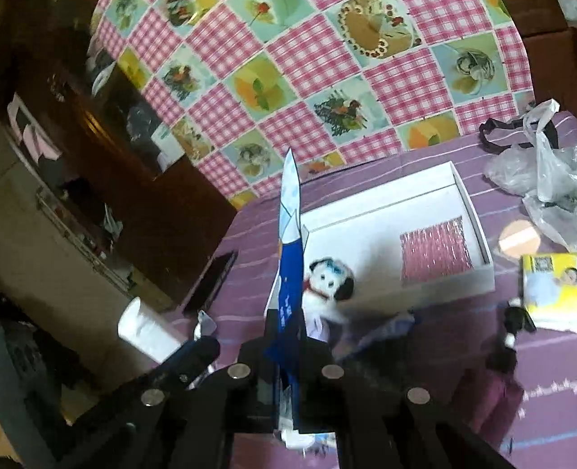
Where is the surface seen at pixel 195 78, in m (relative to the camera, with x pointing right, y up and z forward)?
(-0.193, 0.331, 0.494)

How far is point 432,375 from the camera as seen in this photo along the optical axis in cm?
19.6

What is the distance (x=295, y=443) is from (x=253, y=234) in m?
0.470

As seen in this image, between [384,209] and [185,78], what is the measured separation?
48.1cm

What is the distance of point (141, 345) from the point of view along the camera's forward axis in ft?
1.054

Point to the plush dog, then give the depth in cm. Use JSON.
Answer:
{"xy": [328, 286], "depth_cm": 32.0}

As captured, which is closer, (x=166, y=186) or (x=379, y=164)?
(x=379, y=164)

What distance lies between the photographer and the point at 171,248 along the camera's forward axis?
112.2 cm

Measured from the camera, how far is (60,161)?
91.7cm

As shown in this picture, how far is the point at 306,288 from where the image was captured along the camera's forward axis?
0.326m

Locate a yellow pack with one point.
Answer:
[568,286]

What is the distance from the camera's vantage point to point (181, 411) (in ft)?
0.194

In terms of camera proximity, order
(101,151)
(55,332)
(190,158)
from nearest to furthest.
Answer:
(190,158) < (101,151) < (55,332)

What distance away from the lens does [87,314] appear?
80.74 inches

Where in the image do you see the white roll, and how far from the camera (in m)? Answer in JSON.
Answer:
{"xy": [148, 334], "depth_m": 0.317}

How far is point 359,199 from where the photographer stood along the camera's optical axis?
0.411 meters

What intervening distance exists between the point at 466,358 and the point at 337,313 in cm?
14.6

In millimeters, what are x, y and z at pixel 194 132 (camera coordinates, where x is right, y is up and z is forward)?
(-223, 247, 604)

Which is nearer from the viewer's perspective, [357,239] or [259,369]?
[259,369]

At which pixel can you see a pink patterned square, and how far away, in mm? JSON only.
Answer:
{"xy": [436, 250], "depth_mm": 283}

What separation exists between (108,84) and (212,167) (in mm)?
481
